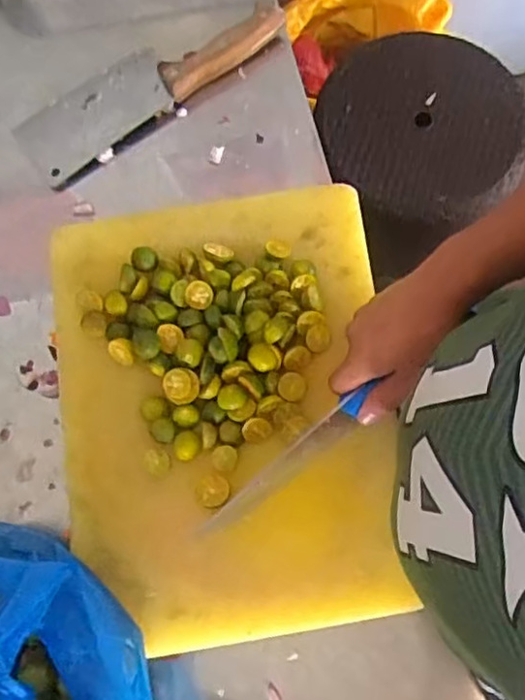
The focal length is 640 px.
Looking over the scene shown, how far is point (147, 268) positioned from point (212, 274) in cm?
6.5

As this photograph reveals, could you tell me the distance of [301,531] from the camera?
55.5cm

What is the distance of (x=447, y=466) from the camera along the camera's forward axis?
1.031 ft

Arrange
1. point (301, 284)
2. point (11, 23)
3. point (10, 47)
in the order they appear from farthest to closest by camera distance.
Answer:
point (11, 23), point (10, 47), point (301, 284)

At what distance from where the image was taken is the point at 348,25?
1.199 m

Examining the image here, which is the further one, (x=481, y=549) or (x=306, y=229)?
(x=306, y=229)

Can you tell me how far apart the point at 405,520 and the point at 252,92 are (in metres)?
0.496

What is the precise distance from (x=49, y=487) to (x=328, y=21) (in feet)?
3.217

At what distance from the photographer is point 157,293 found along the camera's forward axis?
0.608 metres

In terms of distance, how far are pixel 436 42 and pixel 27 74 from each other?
555mm

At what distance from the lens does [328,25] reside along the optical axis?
1.195 m

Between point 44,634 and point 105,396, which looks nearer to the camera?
point 44,634

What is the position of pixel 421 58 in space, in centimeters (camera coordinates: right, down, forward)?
(23.0, -41.4, 90.4)

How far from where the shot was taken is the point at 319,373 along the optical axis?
0.581m

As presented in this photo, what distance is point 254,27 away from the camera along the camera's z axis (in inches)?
27.05

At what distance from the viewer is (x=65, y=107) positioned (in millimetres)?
719

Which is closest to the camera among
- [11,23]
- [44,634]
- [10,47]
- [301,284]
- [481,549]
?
[481,549]

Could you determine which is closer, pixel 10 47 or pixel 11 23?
pixel 10 47

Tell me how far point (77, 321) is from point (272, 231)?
7.86 inches

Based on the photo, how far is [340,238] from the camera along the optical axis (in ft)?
2.056

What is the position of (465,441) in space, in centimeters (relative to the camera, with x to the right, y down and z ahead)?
(9.9, 4.4, 30.1)

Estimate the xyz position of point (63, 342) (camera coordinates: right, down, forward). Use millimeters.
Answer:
(-180, -6, 624)

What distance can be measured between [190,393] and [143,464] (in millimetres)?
76
